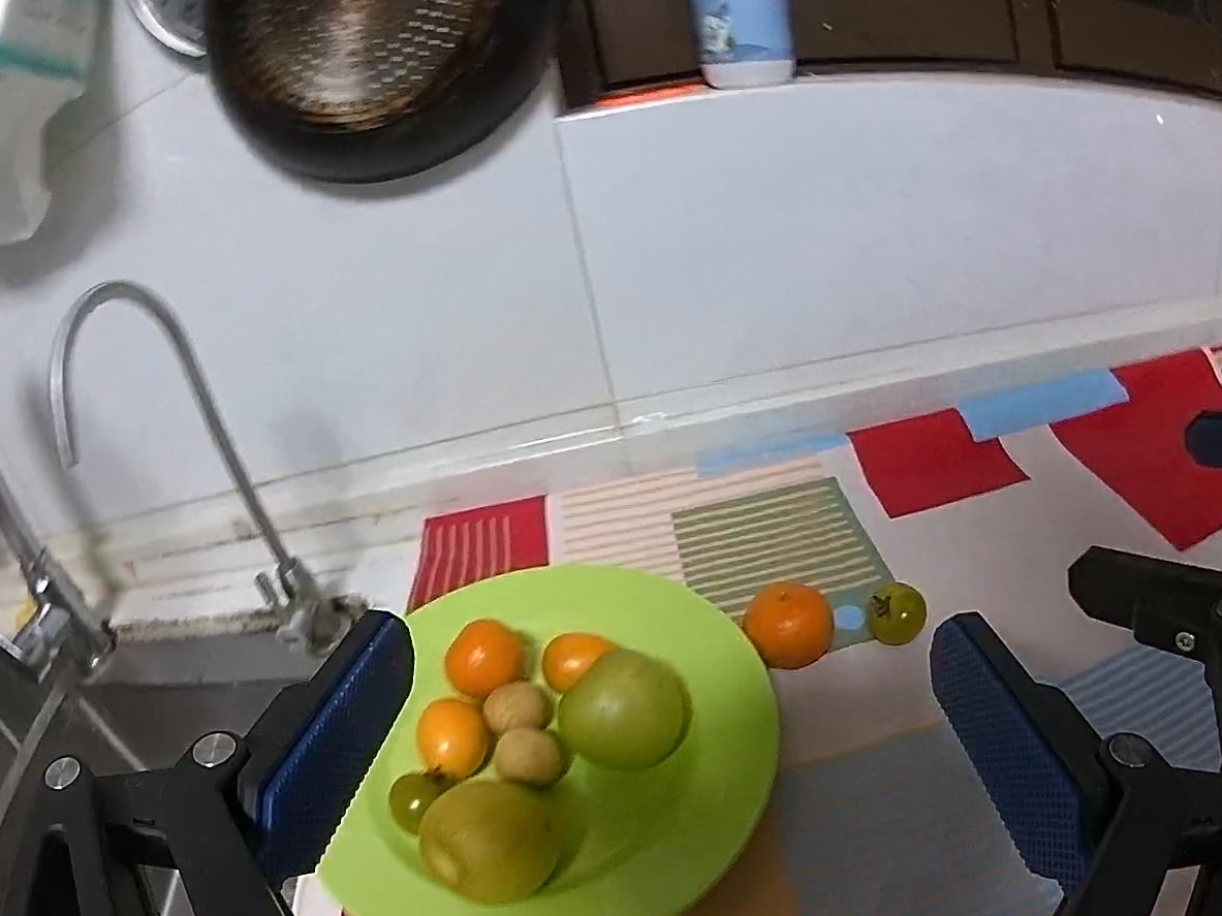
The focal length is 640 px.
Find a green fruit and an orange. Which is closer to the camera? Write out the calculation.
Green fruit: pixel (624, 711), depth ≈ 22.4 cm
Orange: pixel (790, 618), depth ≈ 27.1 cm
Compare the depths: 22.4 < 27.1
Answer: green fruit
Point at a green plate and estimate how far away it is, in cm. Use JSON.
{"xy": [653, 836], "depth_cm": 20.5}
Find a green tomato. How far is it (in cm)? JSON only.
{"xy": [894, 608], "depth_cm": 27.2}
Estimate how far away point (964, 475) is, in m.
0.379
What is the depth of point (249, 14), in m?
0.230
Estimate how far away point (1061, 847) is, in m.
0.057
